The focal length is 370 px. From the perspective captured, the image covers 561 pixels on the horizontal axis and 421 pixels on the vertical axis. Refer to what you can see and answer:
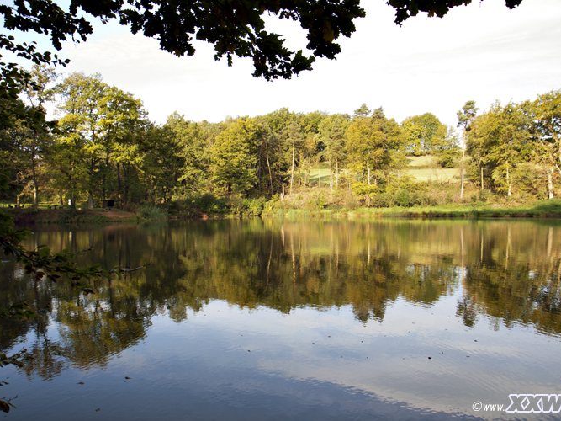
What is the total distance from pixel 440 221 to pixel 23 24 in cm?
3740

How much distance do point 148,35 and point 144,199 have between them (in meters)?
46.3

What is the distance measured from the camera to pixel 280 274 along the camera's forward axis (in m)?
11.0

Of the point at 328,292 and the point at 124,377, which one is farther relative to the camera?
the point at 328,292

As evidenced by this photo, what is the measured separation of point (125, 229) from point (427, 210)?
113 feet

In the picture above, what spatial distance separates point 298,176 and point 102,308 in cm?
5562

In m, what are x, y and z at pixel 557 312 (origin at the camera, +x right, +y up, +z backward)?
(5.37, -1.98, -7.26)

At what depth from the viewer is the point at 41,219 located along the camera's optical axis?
32108mm

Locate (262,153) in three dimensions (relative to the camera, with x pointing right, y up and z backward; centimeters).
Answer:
(-296, 942, -6053)

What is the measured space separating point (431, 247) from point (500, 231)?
11235 mm

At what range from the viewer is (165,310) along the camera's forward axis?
24.3 ft

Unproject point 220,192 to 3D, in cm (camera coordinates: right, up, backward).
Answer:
(-872, 264, -5305)

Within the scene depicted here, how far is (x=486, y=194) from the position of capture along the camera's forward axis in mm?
46522

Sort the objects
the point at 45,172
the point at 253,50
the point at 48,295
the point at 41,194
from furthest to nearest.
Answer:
the point at 41,194 > the point at 45,172 > the point at 48,295 > the point at 253,50

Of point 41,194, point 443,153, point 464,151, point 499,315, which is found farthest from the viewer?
point 443,153

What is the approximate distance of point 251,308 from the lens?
24.9ft

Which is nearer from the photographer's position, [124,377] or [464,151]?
[124,377]

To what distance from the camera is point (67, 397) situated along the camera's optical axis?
4.16 metres

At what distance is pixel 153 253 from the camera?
14916 mm

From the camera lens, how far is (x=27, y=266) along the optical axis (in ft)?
6.92

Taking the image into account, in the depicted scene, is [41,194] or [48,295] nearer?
[48,295]

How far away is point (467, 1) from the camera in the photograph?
2.38 metres

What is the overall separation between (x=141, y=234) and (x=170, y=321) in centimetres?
1824
